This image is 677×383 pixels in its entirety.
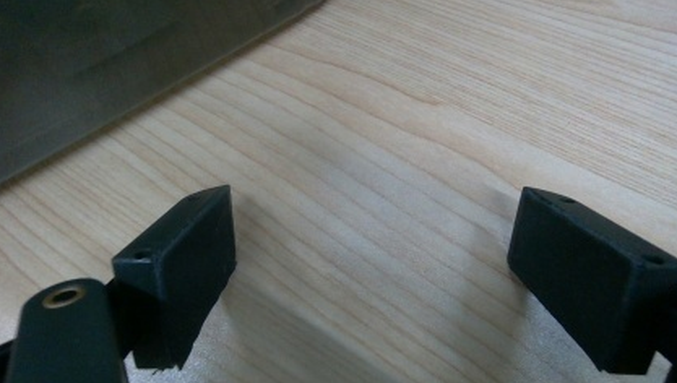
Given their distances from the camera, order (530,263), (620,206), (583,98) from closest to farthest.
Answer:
1. (530,263)
2. (620,206)
3. (583,98)

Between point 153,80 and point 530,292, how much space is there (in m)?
0.145

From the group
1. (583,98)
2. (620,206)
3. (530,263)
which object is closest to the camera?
(530,263)

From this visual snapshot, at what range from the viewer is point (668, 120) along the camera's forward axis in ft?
0.408

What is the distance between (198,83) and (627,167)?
0.153m

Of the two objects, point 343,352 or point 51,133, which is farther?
point 51,133

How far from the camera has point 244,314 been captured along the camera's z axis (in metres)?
0.095

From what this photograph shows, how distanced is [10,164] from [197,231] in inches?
3.66

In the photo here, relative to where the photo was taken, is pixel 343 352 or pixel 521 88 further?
pixel 521 88

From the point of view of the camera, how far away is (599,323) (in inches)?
2.55

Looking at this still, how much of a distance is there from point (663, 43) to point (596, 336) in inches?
5.64

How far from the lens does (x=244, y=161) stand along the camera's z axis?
117 millimetres

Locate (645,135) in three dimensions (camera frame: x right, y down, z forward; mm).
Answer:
(106, -19, 122)

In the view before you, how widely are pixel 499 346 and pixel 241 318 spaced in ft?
0.223

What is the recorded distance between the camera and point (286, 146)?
120 millimetres

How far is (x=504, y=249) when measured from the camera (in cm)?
10.3

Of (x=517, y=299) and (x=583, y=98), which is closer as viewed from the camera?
(x=517, y=299)

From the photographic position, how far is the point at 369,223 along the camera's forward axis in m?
0.107

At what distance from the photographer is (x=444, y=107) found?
0.128 meters

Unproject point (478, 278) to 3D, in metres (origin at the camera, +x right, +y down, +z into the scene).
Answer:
(0.039, 0.024, 0.099)

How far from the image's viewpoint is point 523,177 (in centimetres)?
11.4

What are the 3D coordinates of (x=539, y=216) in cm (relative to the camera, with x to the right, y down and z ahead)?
(4.5, 0.6, 7.9)

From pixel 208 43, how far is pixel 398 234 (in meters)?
0.106
